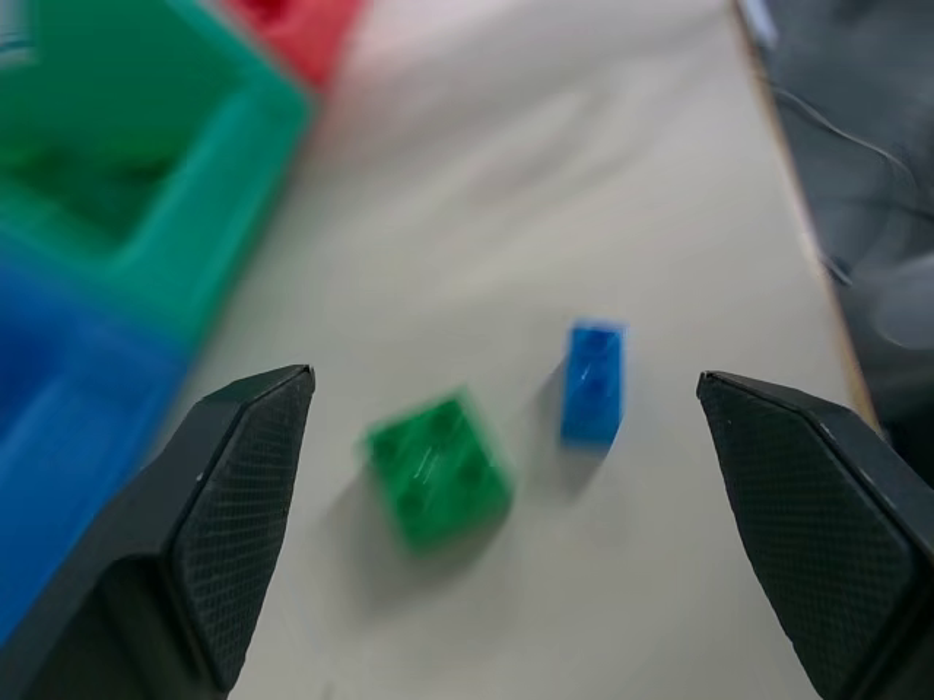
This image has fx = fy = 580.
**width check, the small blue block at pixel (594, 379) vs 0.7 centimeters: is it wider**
Yes

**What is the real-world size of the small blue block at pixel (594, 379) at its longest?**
~3.8 centimeters

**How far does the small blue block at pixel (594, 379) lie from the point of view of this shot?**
~16.9 centimeters

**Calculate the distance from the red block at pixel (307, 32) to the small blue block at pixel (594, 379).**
~20.0 centimeters

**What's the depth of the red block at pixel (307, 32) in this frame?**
~25.0 centimeters

